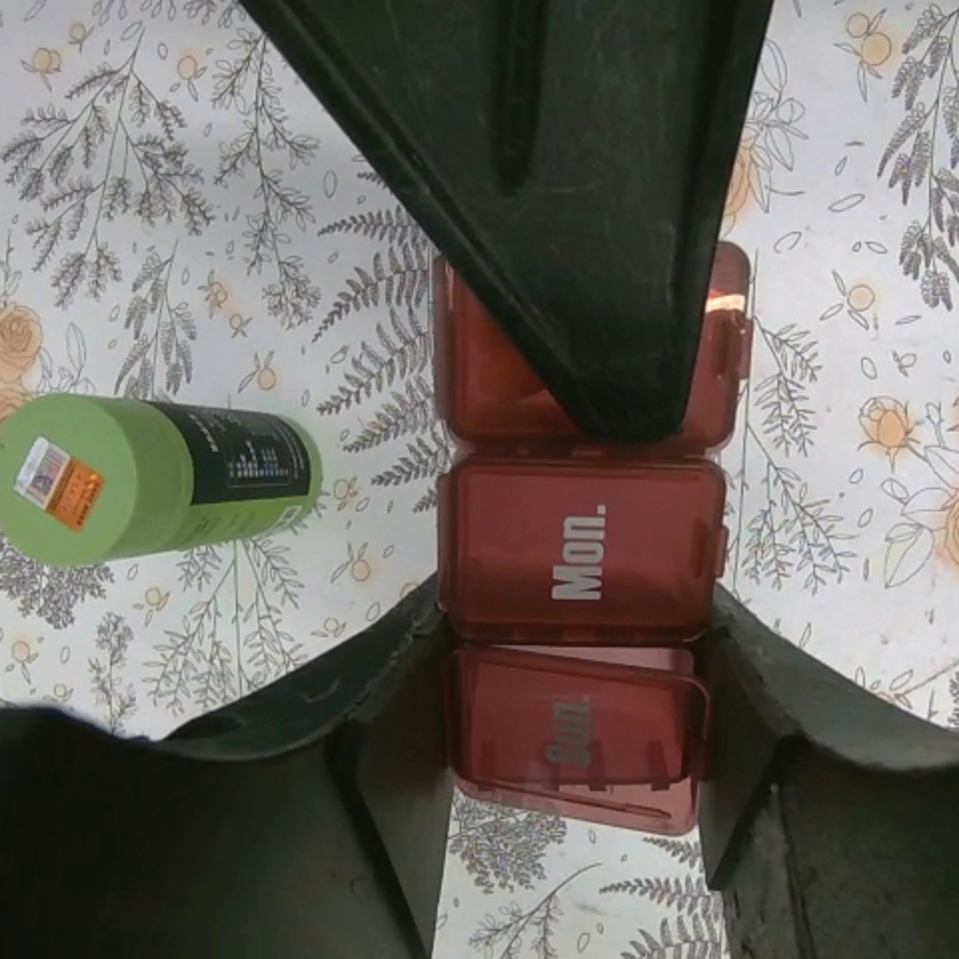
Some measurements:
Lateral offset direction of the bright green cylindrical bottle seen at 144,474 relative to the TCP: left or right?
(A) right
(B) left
(B)
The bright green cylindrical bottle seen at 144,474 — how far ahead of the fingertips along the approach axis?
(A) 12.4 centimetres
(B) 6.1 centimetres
(B)
